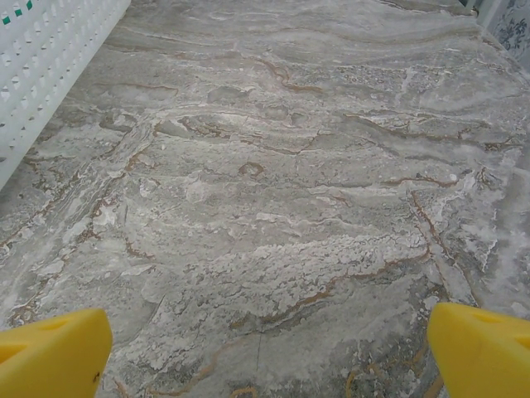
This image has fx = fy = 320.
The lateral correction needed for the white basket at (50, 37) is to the left.
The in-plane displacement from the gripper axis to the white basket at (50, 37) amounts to 13 centimetres to the left and 8 centimetres up.
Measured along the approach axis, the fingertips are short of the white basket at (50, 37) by 15 centimetres.
